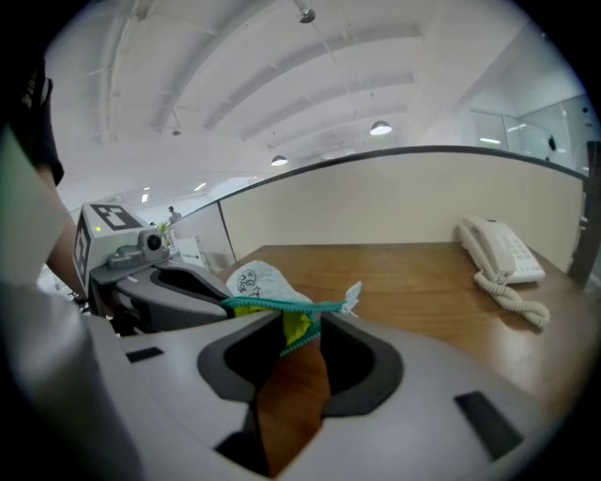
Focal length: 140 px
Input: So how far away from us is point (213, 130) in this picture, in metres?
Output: 3.19 metres.
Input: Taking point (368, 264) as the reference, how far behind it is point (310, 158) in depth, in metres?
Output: 4.48 metres.
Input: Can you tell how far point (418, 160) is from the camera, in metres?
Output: 0.29 metres.
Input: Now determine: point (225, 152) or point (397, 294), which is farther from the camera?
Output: Point (225, 152).
